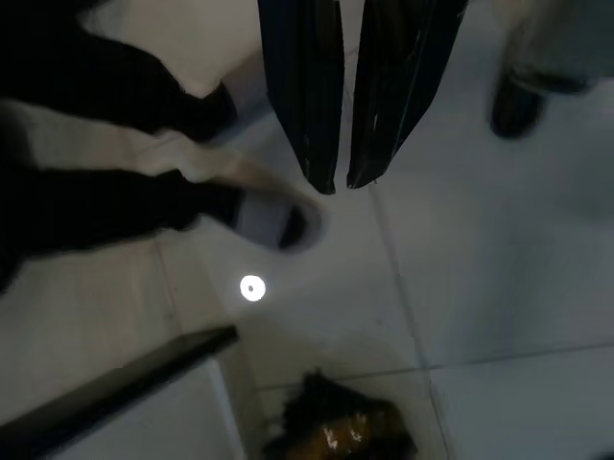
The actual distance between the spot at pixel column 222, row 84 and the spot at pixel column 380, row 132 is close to 0.686 m.
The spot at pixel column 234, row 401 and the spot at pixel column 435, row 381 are 0.373 m apart.
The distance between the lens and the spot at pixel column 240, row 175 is 0.752 m.
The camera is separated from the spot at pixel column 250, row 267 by 0.772 m.
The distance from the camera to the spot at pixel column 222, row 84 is 0.692 m.
